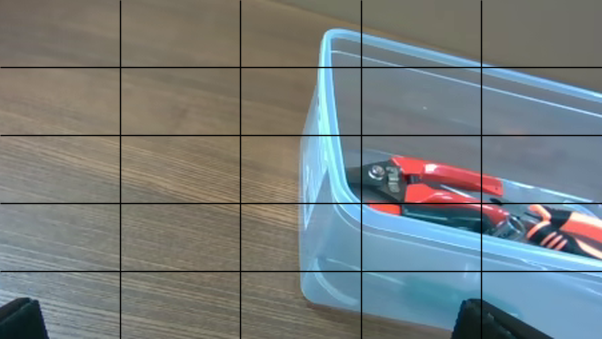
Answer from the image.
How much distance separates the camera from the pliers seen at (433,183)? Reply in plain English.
It's about 14.9 inches away.
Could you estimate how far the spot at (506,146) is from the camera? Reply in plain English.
It's 15.6 inches away.
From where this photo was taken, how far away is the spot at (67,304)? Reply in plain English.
Approximately 8.7 inches.
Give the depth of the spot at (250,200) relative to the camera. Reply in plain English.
Roughly 12.4 inches.
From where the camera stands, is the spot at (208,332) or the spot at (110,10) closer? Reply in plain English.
The spot at (208,332) is the nearer one.
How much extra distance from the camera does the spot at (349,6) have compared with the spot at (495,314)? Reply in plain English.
Roughly 19.9 inches farther from the camera.
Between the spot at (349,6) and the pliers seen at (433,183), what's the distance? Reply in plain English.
It comes to 12.6 inches.
